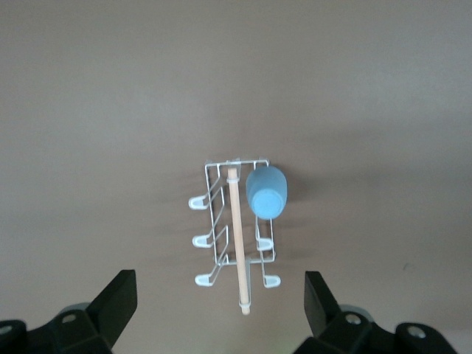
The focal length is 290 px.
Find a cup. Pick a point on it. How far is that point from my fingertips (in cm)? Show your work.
Where the fingertips would meet: pixel (220, 288), depth ≈ 16.4 cm
Cup: pixel (265, 192), depth ≈ 45.5 cm
Ahead = object depth - fingertip depth = 45.5 - 16.4 = 29.1 cm
Right of the fingertips ≈ 5.4 cm
Down from the fingertips ≈ -4.3 cm
Total distance = √(ahead² + right² + down²) = √(29.1² + 5.4² + (-4.3)²) = 29.9 cm
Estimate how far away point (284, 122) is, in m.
0.591
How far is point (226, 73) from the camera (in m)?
0.576
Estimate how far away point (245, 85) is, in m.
0.579
